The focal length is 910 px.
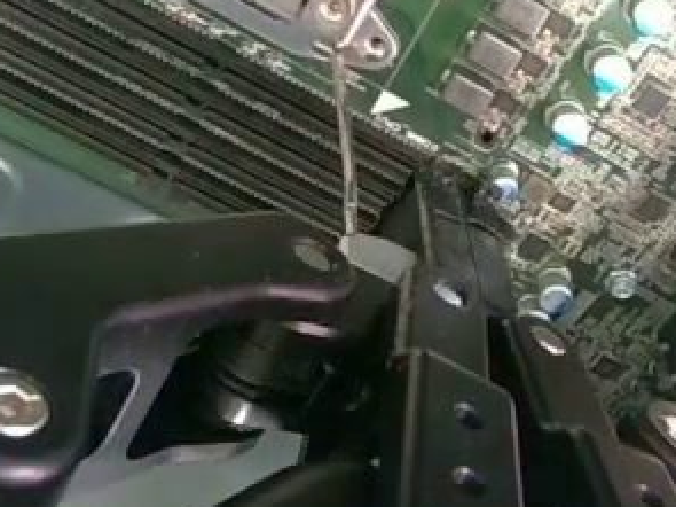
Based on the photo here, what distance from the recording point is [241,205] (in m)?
0.221

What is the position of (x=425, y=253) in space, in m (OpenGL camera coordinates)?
(0.013, 0.000, -0.132)

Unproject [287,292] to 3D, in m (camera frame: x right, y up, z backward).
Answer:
(-0.006, -0.004, -0.102)

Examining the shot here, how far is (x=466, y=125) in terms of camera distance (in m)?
0.205

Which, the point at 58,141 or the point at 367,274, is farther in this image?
the point at 58,141

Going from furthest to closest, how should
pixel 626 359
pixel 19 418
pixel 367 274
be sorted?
pixel 626 359 → pixel 367 274 → pixel 19 418

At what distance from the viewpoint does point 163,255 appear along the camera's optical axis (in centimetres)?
9.6

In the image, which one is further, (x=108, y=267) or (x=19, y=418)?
(x=108, y=267)

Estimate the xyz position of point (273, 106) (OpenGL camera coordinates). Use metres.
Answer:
(-0.014, 0.033, -0.207)

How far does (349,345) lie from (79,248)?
3.5cm

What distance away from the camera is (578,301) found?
22.6 centimetres

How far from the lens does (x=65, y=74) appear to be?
0.680 feet

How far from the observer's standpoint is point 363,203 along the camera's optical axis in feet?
0.710

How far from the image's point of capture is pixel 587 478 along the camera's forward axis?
9.2 cm

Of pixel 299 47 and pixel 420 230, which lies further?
pixel 299 47

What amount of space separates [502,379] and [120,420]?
49 millimetres

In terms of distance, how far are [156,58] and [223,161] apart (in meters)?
0.028

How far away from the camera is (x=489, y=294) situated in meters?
0.129

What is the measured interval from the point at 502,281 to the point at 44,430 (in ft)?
0.268

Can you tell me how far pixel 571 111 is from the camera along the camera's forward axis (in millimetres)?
195

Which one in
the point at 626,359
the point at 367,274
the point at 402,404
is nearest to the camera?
the point at 402,404

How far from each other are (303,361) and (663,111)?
0.126 meters

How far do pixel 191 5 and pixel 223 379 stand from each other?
114mm
